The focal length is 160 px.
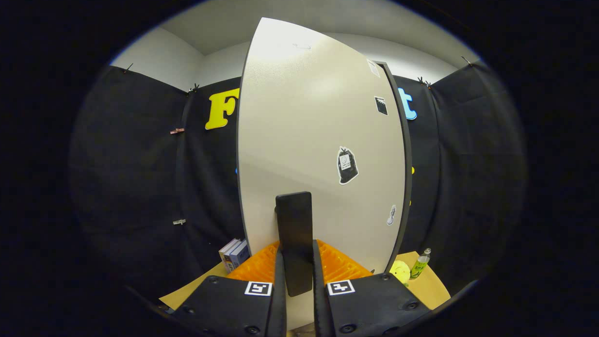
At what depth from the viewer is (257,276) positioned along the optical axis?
7.6 centimetres

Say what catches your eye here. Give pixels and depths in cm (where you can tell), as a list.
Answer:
- shoe cabinet door (306, 138)
- small bottle (420, 264)
- yellow ball (400, 271): 42.8 cm
- bench (429, 284)

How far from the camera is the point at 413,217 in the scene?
86.8cm

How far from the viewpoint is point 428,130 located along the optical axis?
822 millimetres

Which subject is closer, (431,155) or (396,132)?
(396,132)

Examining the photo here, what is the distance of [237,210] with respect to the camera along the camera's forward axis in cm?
88.7

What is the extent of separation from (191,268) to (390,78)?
160.6cm

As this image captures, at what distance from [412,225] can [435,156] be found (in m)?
0.60

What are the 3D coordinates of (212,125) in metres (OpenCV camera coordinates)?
(-0.561, -0.322, 0.890)

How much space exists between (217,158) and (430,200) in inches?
59.14

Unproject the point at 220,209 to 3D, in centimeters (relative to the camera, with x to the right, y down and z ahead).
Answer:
(-50.2, 29.2, 89.0)

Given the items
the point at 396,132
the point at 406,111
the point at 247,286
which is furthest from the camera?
the point at 406,111

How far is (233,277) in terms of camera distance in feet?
0.23

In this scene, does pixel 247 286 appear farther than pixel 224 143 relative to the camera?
No

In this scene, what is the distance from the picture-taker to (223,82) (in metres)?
0.89

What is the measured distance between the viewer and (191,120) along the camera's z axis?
2.950 ft

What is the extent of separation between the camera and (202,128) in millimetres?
894

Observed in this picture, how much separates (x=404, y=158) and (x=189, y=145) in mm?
1165
